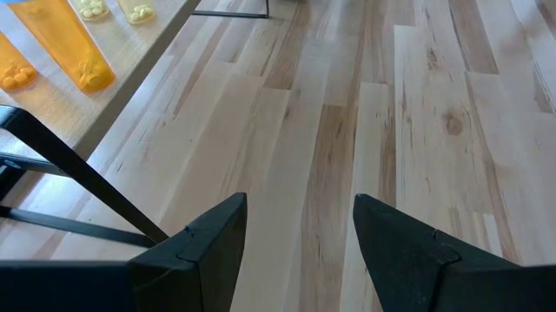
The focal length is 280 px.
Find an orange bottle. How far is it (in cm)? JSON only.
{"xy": [47, 16], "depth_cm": 14.3}
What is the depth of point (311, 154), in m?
0.316
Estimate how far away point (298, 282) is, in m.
0.242
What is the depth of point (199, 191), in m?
0.297
